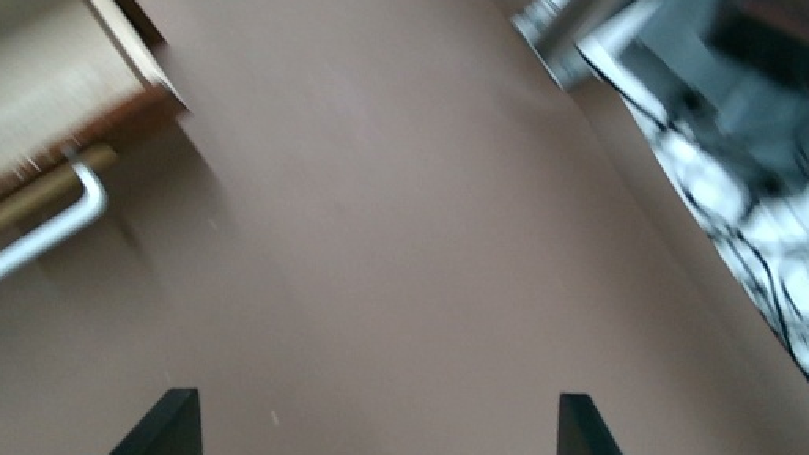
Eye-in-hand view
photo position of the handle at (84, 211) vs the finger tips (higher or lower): Higher
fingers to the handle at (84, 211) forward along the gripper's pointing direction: 11.1 inches
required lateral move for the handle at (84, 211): Left
